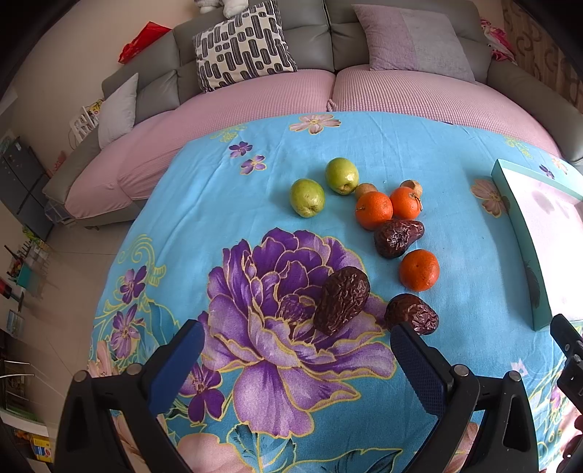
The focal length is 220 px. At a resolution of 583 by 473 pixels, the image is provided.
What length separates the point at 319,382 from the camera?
0.153 meters

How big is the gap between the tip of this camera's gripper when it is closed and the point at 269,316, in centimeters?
6.4

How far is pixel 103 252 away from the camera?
40.90 inches

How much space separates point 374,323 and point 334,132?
29.3cm

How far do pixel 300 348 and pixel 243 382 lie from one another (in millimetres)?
56

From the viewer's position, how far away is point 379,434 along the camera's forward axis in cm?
12.0

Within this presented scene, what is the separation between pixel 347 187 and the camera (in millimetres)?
239

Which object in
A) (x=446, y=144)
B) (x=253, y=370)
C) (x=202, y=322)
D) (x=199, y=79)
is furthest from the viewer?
(x=199, y=79)

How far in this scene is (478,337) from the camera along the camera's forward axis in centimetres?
13.6

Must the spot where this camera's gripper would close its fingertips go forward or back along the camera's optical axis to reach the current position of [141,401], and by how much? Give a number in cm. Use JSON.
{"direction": "back", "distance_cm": 8.3}

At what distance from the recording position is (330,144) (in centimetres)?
30.1

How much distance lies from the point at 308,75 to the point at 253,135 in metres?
0.490

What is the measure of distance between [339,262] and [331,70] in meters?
0.932

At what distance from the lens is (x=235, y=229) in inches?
9.67

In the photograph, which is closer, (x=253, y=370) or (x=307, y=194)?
(x=253, y=370)

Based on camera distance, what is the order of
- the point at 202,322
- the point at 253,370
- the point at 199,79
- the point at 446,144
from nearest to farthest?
the point at 253,370 < the point at 202,322 < the point at 446,144 < the point at 199,79

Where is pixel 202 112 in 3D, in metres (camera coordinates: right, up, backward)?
(-0.285, 0.442, -0.537)

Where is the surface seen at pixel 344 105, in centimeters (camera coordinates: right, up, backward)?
(11.4, 34.9, -42.3)

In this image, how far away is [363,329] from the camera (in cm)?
17.0

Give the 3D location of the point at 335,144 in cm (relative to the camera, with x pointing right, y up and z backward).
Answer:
(5.8, 16.6, -29.9)

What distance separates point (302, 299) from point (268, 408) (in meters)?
0.099

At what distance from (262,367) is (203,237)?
6.35 inches

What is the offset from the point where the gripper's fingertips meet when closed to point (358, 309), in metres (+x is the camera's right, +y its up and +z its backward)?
(0.048, -0.006, -0.032)

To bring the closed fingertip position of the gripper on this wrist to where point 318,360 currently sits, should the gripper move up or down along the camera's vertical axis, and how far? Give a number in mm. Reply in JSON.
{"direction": "down", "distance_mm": 48}

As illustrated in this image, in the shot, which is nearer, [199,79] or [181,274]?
[181,274]

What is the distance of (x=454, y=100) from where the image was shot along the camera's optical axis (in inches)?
13.39
